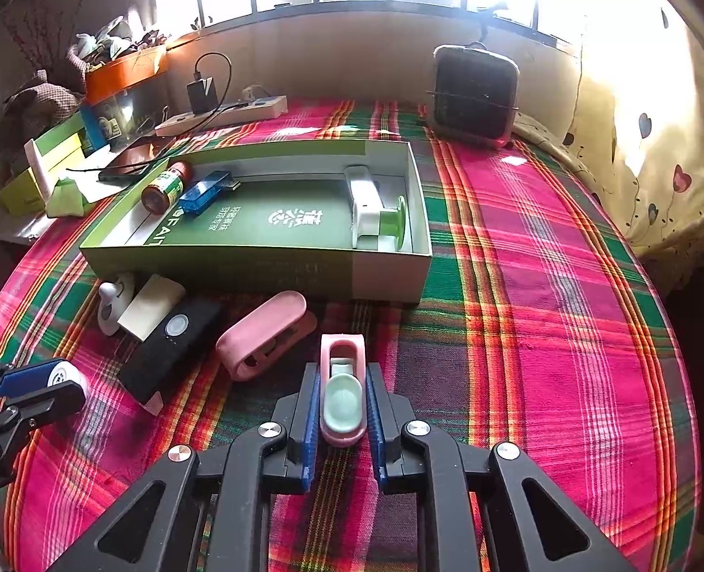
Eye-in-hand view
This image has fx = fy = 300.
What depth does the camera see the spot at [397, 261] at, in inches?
The z-distance from the camera to the spot at [397, 261] is 5.4 inches.
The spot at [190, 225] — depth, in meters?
The estimated depth of the spot at [190, 225] from the camera is 0.210 meters.
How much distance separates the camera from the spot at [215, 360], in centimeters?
Along the camera's viewing axis, the spot at [215, 360] is 13.5 centimeters out.
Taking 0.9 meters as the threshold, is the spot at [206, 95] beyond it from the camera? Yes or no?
no
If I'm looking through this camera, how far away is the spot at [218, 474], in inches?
From where the picture was taken, the spot at [218, 474] is about 2.3 inches away.
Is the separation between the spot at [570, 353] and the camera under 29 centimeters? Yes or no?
yes
